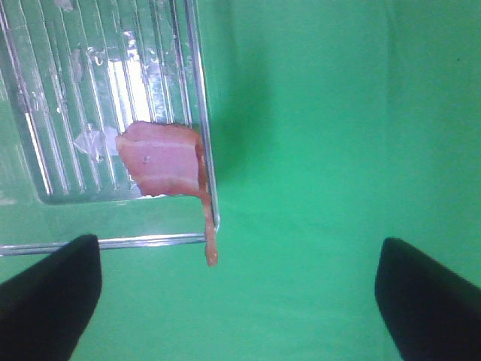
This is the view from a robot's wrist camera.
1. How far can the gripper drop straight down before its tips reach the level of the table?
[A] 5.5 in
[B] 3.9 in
[A] 5.5 in
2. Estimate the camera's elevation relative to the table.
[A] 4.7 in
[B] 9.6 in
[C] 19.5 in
[B] 9.6 in
